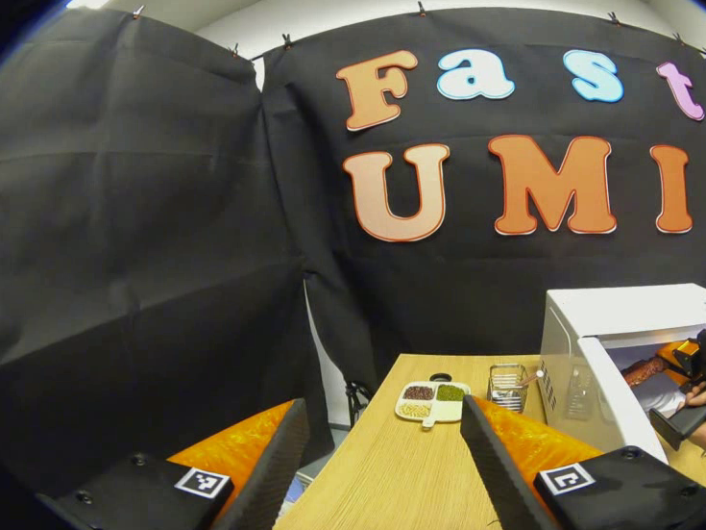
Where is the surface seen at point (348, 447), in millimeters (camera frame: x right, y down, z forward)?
(-17, 395, 494)

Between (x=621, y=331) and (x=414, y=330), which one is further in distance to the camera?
(x=414, y=330)

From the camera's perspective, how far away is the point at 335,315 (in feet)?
3.688

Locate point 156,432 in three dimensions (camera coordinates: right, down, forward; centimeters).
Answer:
(-46.2, 42.2, 49.6)

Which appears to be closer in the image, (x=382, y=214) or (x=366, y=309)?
(x=382, y=214)

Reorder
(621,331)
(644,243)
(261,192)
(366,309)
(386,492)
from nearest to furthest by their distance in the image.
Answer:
(621,331) < (386,492) < (644,243) < (261,192) < (366,309)

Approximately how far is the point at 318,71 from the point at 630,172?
1.107 meters

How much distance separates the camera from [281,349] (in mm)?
941

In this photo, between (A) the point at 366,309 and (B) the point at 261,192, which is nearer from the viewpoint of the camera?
(B) the point at 261,192

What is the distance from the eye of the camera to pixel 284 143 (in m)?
1.032

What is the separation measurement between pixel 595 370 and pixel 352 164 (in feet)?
2.921

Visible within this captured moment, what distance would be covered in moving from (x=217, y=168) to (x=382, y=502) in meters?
0.986

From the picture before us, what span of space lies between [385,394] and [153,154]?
901 mm

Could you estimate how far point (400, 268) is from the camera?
3.122 feet

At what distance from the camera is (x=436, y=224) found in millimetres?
857

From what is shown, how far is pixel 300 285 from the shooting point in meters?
1.074

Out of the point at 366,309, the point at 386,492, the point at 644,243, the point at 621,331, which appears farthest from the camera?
the point at 366,309

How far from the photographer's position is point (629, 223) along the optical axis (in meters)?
0.602

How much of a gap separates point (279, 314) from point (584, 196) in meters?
0.994

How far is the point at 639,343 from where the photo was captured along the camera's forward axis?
0.989 feet

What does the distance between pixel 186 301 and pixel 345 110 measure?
81.0 centimetres

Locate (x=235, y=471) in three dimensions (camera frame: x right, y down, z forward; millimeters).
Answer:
(-42, 78, 77)

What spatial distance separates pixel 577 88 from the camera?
1.915 ft
